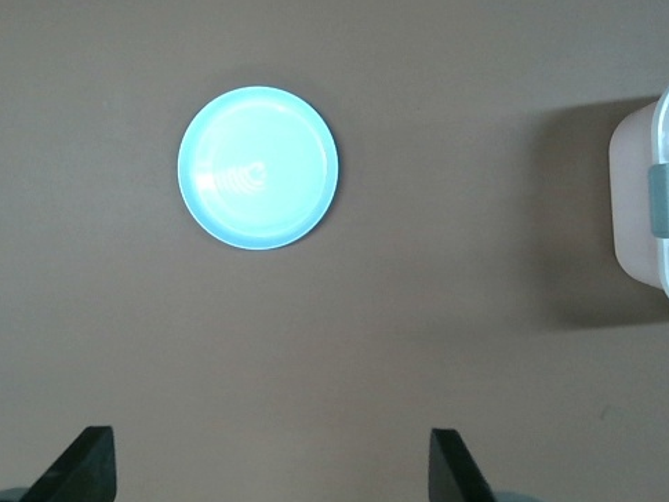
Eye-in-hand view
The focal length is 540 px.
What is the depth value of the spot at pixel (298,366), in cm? I'd say 64.9 centimeters.
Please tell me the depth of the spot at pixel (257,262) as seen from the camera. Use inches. Approximately 25.1 inches.
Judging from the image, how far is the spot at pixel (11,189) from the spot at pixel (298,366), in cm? About 41.2 centimeters apart.
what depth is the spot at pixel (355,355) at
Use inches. Depth: 25.5 inches.
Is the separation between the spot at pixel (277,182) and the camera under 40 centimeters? No
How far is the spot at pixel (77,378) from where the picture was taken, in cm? Somewhere near 64.9 centimeters.
